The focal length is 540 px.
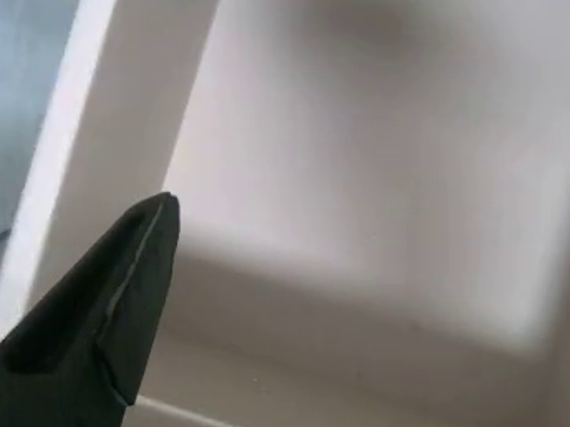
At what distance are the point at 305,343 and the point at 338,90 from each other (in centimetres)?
19.5

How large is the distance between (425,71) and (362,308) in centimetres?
18.7

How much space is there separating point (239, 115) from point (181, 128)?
46 millimetres

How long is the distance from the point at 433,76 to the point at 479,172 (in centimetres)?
8.2

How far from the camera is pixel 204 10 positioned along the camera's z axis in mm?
408

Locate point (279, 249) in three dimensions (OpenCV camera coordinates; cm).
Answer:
(-0.3, 2.7, 41.9)

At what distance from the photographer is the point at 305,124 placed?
0.422 m

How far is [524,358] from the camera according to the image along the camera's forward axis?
385 mm

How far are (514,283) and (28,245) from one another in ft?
1.054

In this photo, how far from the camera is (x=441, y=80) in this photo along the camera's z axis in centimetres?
40.7

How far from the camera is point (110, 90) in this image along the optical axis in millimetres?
315

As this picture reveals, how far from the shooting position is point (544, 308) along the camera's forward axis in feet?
1.266

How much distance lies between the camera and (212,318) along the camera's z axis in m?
0.420

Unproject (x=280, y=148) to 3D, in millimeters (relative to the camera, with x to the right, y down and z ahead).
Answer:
(-2, -50, 424)

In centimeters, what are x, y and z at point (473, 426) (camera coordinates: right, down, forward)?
(13.9, 15.8, 38.4)

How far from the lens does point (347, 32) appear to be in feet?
1.369

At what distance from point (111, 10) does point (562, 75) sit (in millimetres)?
314

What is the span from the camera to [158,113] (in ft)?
1.271
